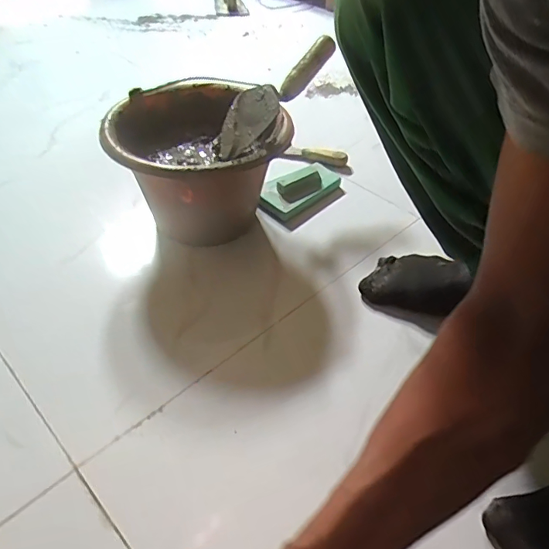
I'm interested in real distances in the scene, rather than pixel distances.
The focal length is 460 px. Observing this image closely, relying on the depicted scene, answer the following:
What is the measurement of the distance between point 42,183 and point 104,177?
12.3 cm

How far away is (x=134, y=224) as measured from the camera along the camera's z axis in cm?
109.1

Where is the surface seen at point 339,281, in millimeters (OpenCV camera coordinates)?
(89, 10, 640)

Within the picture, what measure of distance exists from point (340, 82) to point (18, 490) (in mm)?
1123

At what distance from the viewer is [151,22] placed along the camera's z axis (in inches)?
58.89

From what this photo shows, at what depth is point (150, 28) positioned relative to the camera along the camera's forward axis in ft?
4.833

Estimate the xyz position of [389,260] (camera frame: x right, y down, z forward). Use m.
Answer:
(0.159, -0.020, 0.642)

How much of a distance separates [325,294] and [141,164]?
28.4 cm

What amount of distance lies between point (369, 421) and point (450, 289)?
8.05 inches

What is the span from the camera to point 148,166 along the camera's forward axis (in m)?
0.546

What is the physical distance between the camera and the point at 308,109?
105.7 centimetres

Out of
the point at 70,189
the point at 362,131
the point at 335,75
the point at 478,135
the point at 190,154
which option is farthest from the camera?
the point at 335,75

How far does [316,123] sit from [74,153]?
1.681 ft

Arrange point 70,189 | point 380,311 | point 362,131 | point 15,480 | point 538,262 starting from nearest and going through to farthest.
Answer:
point 538,262 → point 15,480 → point 380,311 → point 70,189 → point 362,131

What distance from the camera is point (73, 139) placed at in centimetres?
87.3

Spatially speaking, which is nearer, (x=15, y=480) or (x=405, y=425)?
(x=405, y=425)

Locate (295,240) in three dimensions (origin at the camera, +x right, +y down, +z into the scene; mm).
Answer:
(32, -52, 706)

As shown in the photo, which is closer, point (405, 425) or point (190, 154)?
point (405, 425)

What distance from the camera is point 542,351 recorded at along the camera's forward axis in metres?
0.300

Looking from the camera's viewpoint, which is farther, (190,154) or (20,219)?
(20,219)

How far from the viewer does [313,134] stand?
40.19 inches

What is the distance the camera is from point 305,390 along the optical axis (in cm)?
51.8

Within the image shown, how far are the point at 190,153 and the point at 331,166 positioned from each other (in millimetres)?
273
